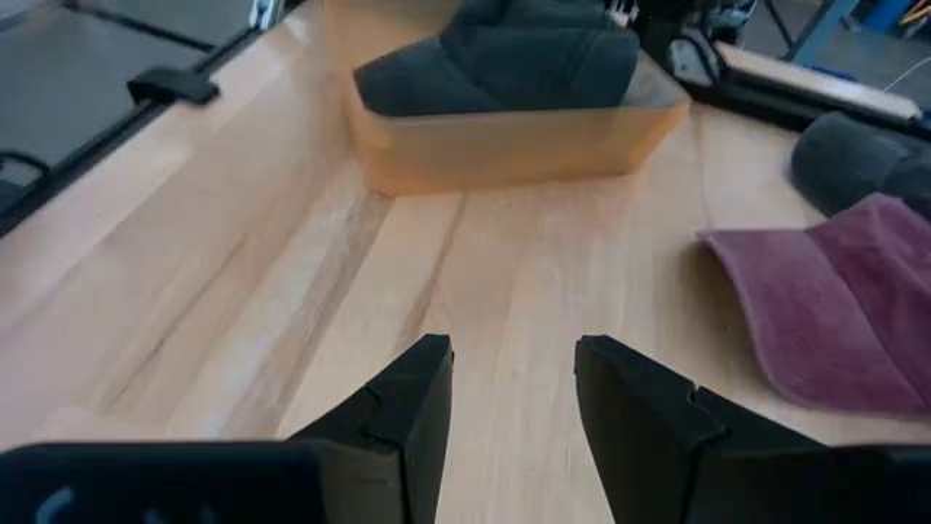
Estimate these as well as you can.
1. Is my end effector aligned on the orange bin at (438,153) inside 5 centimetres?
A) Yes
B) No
A
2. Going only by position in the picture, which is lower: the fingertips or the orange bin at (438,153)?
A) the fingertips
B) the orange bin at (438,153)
A
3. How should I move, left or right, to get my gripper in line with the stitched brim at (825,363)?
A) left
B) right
B
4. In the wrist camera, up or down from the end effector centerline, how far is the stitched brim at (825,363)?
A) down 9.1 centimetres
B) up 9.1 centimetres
A
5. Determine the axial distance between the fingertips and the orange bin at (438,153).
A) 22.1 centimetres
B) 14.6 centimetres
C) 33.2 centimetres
A
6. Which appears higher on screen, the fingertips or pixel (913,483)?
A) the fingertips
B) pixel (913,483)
A
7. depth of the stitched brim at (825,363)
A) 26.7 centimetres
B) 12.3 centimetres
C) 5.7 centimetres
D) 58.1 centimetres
A
